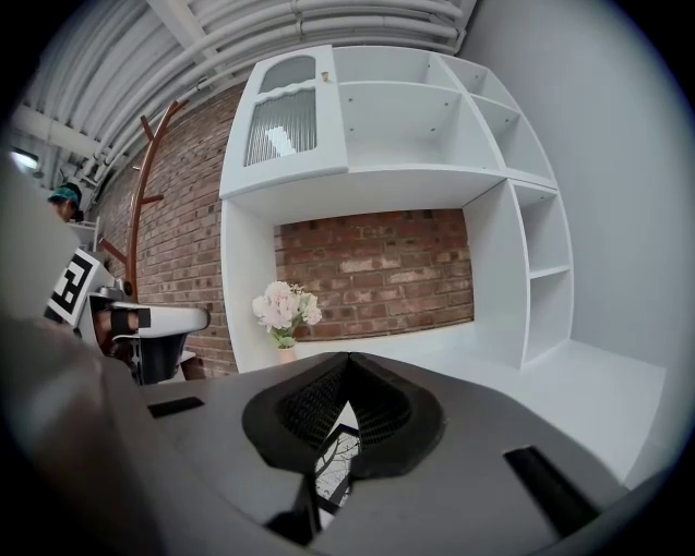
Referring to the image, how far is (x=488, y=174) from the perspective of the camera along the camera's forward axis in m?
0.290

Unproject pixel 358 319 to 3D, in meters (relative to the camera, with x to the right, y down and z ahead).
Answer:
(0.042, 0.162, 0.624)

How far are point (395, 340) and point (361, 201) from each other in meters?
0.460

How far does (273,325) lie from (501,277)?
602 millimetres

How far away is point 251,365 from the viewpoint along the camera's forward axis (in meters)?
0.362

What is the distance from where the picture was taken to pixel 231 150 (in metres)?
0.306

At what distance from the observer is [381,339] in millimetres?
538

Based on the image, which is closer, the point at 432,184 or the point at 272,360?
the point at 432,184

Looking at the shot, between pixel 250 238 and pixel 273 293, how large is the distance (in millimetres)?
199

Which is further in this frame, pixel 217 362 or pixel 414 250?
pixel 217 362

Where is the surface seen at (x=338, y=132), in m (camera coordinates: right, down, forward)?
(-0.020, -0.313, 0.286)

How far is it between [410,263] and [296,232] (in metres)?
0.465

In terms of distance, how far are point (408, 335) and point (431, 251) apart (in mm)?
333

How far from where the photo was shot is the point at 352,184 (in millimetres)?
356

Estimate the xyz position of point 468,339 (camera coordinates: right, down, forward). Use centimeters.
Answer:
(44.5, 22.9, 51.0)

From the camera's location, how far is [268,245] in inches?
20.88

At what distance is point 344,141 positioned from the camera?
0.287 meters

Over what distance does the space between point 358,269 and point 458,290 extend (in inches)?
16.59

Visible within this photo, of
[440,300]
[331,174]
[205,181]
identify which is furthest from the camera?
[205,181]

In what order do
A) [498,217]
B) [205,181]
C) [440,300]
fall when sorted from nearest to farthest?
[498,217] → [440,300] → [205,181]

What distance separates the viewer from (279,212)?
0.457 m

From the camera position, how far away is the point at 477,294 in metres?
0.491

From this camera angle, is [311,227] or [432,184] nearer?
[432,184]
